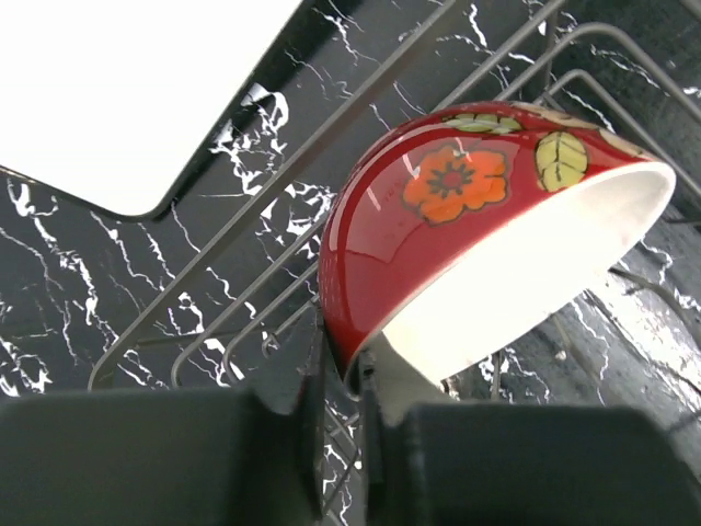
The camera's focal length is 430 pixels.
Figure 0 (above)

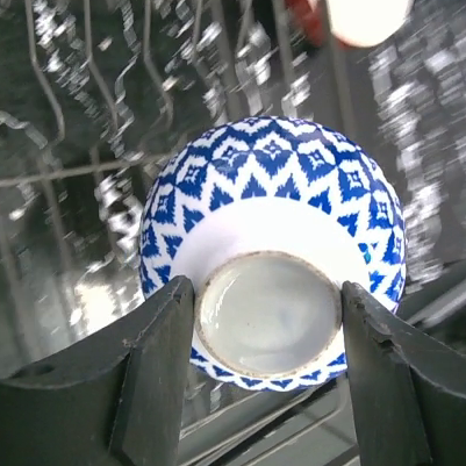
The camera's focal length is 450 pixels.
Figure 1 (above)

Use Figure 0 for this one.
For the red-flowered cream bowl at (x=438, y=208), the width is 92 mm.
